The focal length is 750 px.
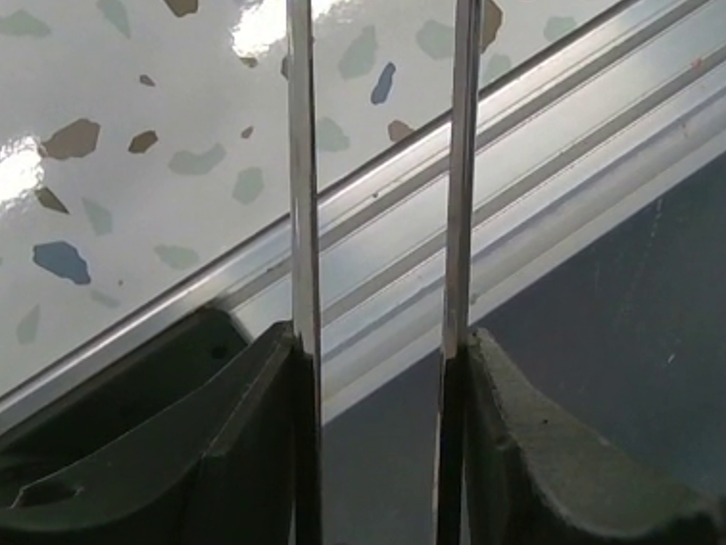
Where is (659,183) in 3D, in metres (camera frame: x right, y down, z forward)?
(0.135, -0.040, 0.329)

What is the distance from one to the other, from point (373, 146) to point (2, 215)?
130mm

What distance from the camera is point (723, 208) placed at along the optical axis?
34.5 centimetres

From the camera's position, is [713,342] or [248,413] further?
[713,342]

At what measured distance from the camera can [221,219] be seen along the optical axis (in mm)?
279

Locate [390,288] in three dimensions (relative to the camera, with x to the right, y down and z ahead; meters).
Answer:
(0.012, 0.006, 0.311)

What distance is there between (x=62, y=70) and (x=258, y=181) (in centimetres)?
7.4

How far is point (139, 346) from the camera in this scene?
0.951 ft

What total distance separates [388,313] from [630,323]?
127 millimetres

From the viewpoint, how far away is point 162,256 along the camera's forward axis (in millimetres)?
279

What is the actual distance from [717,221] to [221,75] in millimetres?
241

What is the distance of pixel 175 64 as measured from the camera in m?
0.25

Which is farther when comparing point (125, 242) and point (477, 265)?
point (477, 265)

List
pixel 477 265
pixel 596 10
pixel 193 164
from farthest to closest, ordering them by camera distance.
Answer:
pixel 477 265 → pixel 596 10 → pixel 193 164

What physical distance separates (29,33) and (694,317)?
0.32 meters

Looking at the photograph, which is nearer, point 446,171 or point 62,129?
point 62,129

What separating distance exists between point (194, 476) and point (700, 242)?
12.87 inches

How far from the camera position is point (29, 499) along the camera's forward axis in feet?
0.24

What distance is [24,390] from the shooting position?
27.9cm

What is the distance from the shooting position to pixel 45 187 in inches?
10.07

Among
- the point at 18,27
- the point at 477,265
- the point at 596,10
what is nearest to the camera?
the point at 18,27

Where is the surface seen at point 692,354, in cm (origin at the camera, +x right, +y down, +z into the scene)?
(17.1, 4.2, 37.9)

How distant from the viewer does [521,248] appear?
322 mm
